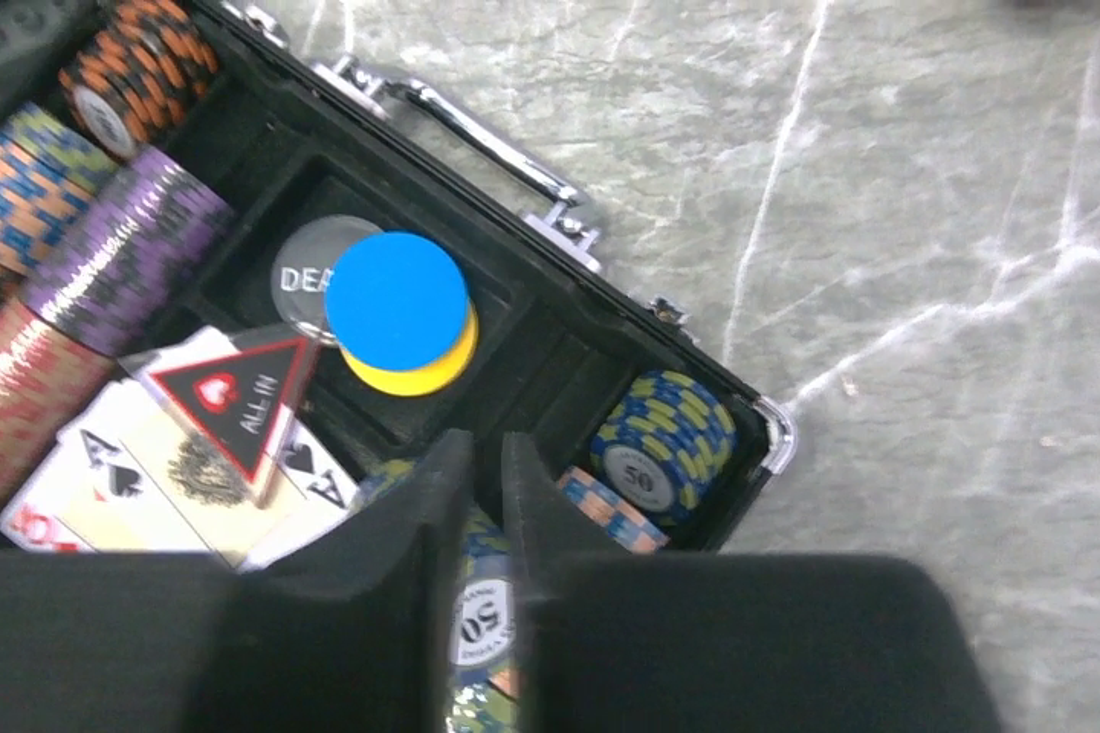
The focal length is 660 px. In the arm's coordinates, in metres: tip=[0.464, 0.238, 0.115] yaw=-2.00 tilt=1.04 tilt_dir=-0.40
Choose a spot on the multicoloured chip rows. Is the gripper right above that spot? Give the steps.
Multicoloured chip rows: at (14, 310)
Where the gripper would land: (510, 459)
Gap right in the image ≈ -0.159 m
Gap up in the image ≈ 0.047 m
Image right, in the arm's axes = (cos(yaw), sin(yaw)) = (cos(-2.00), sin(-2.00)) = (-0.416, -0.909)
Image up, in the arm's axes = (-sin(yaw), cos(yaw)) = (0.909, -0.416)
Move = gap right · image right + gap up · image up = -0.159 · (-0.416, -0.909) + 0.047 · (0.909, -0.416) = (0.109, 0.125) m
Goal = tip + move = (0.464, 0.238) + (0.109, 0.125) = (0.573, 0.363) m
Distance to move = √(0.109² + 0.125²) = 0.166 m
Lined up (within 0.02 m)? 0.166 ≥ 0.02, so no
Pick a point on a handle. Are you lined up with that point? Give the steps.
Handle: at (477, 138)
Where the gripper would land: (510, 459)
Gap right in the image ≈ -0.012 m
Gap up in the image ≈ 0.124 m
Image right, in the arm's axes = (cos(yaw), sin(yaw)) = (cos(-2.00), sin(-2.00)) = (-0.416, -0.909)
Image up, in the arm's axes = (-sin(yaw), cos(yaw)) = (0.909, -0.416)
Move = gap right · image right + gap up · image up = -0.012 · (-0.416, -0.909) + 0.124 · (0.909, -0.416) = (0.118, -0.041) m
Goal = tip + move = (0.464, 0.238) + (0.118, -0.041) = (0.582, 0.197) m
Distance to move = √(0.118² + (-0.041)²) = 0.125 m
Lined up (within 0.02 m)? 0.125 ≥ 0.02, so no
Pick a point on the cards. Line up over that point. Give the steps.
Cards: at (156, 475)
Where the gripper would land: (510, 459)
Gap right in the image ≈ -0.117 m
Gap up in the image ≈ -0.006 m
Image right, in the arm's axes = (cos(yaw), sin(yaw)) = (cos(-2.00), sin(-2.00)) = (-0.416, -0.909)
Image up, in the arm's axes = (-sin(yaw), cos(yaw)) = (0.909, -0.416)
Move = gap right · image right + gap up · image up = -0.117 · (-0.416, -0.909) + (-0.006) · (0.909, -0.416) = (0.043, 0.109) m
Goal = tip + move = (0.464, 0.238) + (0.043, 0.109) = (0.507, 0.347) m
Distance to move = √(0.043² + 0.109²) = 0.117 m
Already lined up (within 0.02 m)? 0.117 ≥ 0.02, so no
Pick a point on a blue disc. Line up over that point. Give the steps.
Blue disc: at (396, 298)
Where the gripper would land: (510, 459)
Gap right in the image ≈ -0.038 m
Gap up in the image ≈ 0.055 m
Image right, in the arm's axes = (cos(yaw), sin(yaw)) = (cos(-2.00), sin(-2.00)) = (-0.416, -0.909)
Image up, in the arm's axes = (-sin(yaw), cos(yaw)) = (0.909, -0.416)
Move = gap right · image right + gap up · image up = -0.038 · (-0.416, -0.909) + 0.055 · (0.909, -0.416) = (0.066, 0.012) m
Goal = tip + move = (0.464, 0.238) + (0.066, 0.012) = (0.530, 0.250) m
Distance to move = √(0.066² + 0.012²) = 0.067 m
Already lined up (within 0.02 m)? 0.067 ≥ 0.02, so no
